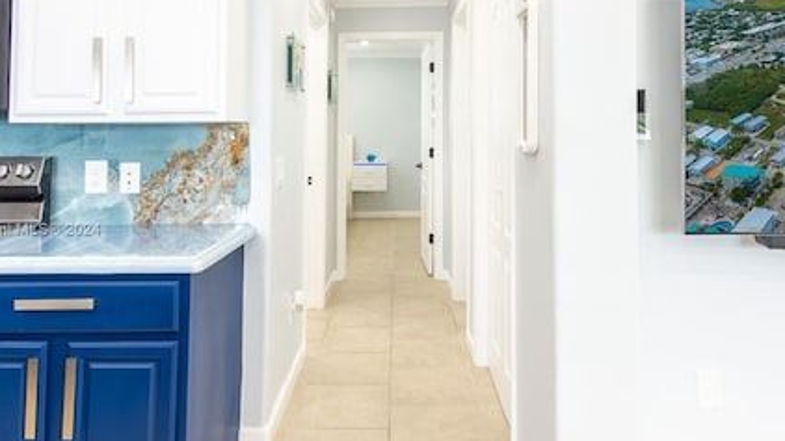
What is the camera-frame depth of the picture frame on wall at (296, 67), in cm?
310.5
